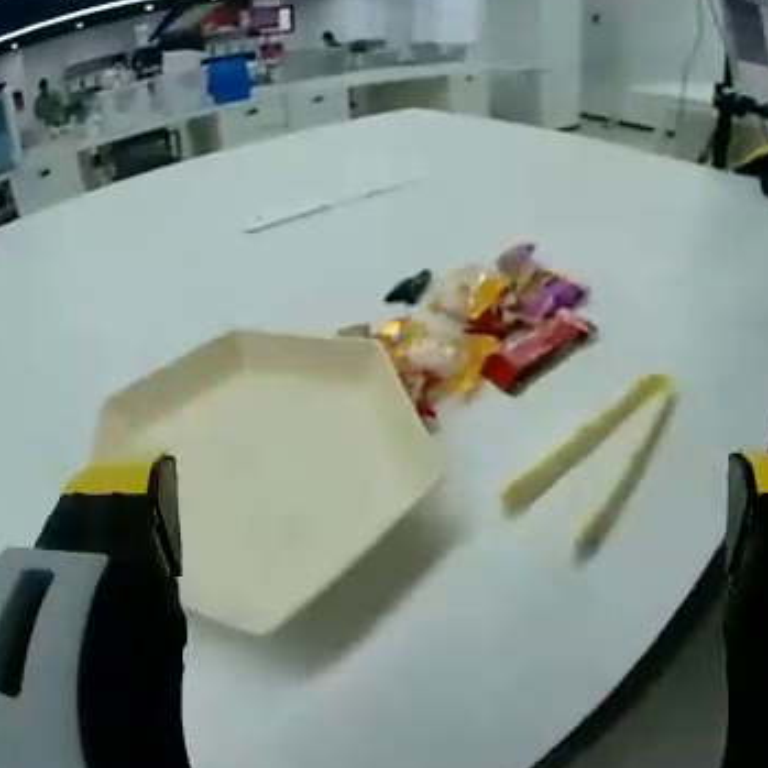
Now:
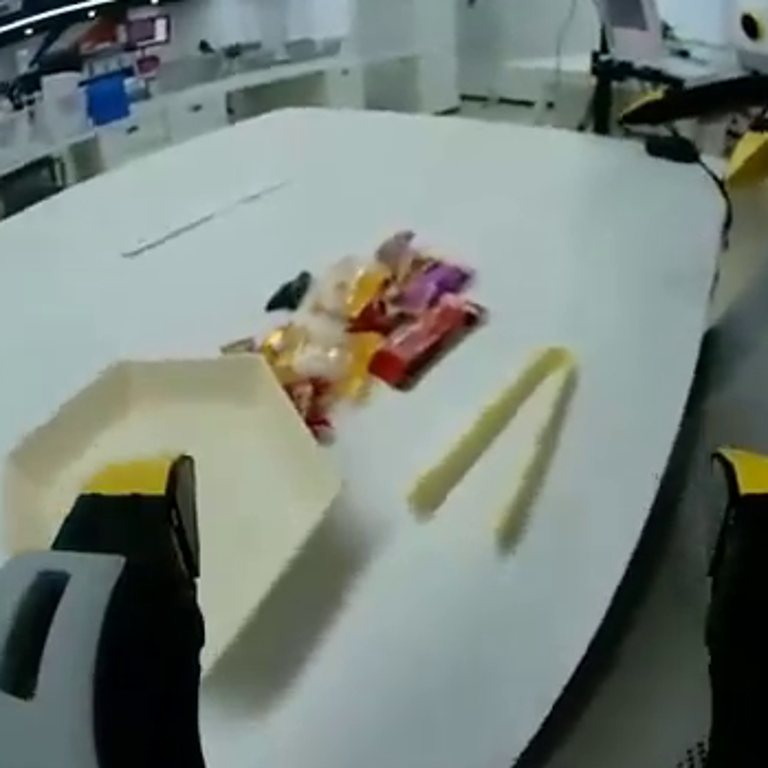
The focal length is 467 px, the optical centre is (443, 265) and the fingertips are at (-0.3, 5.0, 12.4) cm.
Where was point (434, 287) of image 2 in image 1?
[552, 300]
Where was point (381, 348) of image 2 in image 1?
[495, 352]
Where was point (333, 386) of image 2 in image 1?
[444, 381]
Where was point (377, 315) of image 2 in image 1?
[494, 320]
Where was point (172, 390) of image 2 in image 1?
[285, 362]
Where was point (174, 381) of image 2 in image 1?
[287, 355]
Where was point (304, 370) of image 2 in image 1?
[419, 362]
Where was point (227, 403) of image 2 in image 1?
[340, 382]
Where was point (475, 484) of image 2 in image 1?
[565, 492]
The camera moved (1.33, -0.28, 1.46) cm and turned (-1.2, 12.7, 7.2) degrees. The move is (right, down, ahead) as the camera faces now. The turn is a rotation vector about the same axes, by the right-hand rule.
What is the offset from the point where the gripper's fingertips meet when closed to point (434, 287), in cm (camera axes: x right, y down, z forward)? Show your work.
Same point in image 1: (552, 300)
Lens distortion: too large to triangulate
Depth ≈ 36.6 cm
Right of the camera = (x - centre x) · depth / focal length = (434 - 443) · 36.6 / 467 = -0.7 cm
Down from the camera = (y - centre y) · depth / focal length = (287 - 265) · 36.6 / 467 = 1.7 cm
Offset = (right, down, depth) - fingertips = (-0.7, 1.7, 36.6) - (-0.3, 5.0, 12.4) = (-0.4, -3.3, 24.2) cm
Is that point where the fingertips would close? no
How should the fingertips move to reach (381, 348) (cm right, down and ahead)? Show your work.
Same point in image 1: (495, 352)
Lens distortion: too large to triangulate
Depth ≈ 31.0 cm
Right of the camera = (x - centre x) · depth / focal length = (381 - 443) · 31.0 / 467 = -4.1 cm
Down from the camera = (y - centre y) · depth / focal length = (348 - 265) · 31.0 / 467 = 5.5 cm
Offset = (right, down, depth) - fingertips = (-4.1, 5.5, 31.0) - (-0.3, 5.0, 12.4) = (-3.8, 0.5, 18.6) cm
Is that point where the fingertips would close? no
